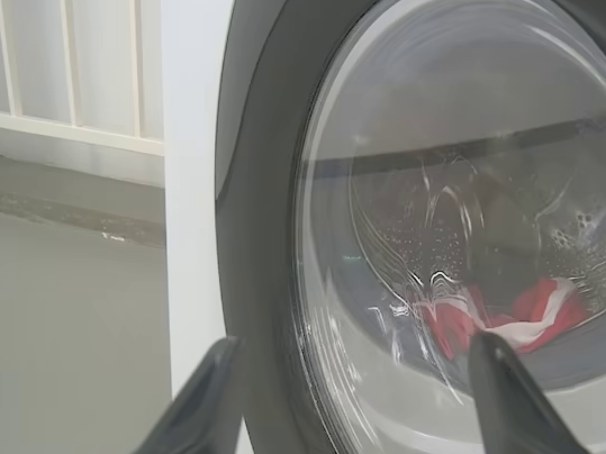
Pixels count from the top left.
Operator: Range to the white railing located at column 1, row 7, in mm?
Robot: It's 1559 mm away.
Operator: Please report the distance between the lens and the spot at pixel column 199, row 251. Measure in mm.
Robot: Maybe 516 mm.
Operator: Compared with the spot at pixel column 197, row 87, is the spot at pixel column 61, row 314 farther from the camera? Yes or no?
Robot: yes
Operator: Looking at this photo, is the spot at pixel column 184, row 262 or the spot at pixel column 100, row 8 farther from where the picture was taken?
Robot: The more distant is the spot at pixel column 100, row 8.
Operator: Judge whether the spot at pixel column 135, row 136 lies more than 3000 mm away from the camera. Yes or no?
Robot: no
